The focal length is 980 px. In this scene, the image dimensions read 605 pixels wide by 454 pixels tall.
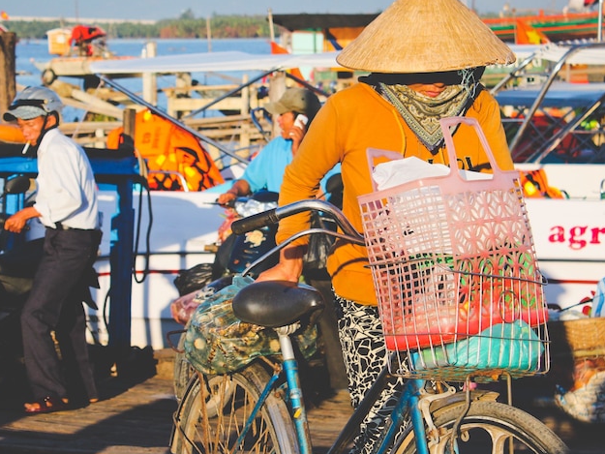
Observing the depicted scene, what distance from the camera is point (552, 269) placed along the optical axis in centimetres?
836

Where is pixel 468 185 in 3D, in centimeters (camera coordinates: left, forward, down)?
(-43, 256, -11)

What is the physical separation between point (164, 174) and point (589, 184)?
4.67 meters

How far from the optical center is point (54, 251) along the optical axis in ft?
19.0

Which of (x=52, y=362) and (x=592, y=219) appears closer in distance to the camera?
(x=52, y=362)

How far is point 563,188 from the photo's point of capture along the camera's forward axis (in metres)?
10.9

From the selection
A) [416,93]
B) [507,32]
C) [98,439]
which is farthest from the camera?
[507,32]

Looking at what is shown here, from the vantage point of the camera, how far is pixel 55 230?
579cm

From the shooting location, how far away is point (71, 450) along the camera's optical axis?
492cm

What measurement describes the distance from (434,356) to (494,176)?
50 centimetres

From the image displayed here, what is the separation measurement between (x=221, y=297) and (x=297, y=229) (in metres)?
0.42

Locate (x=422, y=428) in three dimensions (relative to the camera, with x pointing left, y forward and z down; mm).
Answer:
(-326, 2679, 548)

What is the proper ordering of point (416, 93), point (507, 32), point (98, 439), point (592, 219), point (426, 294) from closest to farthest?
1. point (426, 294)
2. point (416, 93)
3. point (98, 439)
4. point (592, 219)
5. point (507, 32)

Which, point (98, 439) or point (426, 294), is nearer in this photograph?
point (426, 294)

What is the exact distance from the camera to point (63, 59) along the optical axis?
84.3ft

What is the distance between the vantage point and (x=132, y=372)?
688 cm

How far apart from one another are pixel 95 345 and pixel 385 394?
4267mm

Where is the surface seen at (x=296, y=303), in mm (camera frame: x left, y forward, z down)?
(18, 3064, 239)

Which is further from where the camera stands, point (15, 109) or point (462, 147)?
point (15, 109)

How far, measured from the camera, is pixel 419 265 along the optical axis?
2608mm

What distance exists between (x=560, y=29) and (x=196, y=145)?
3418 cm

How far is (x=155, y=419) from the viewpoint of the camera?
5.90 meters

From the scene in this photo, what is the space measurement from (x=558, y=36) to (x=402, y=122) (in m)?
43.2
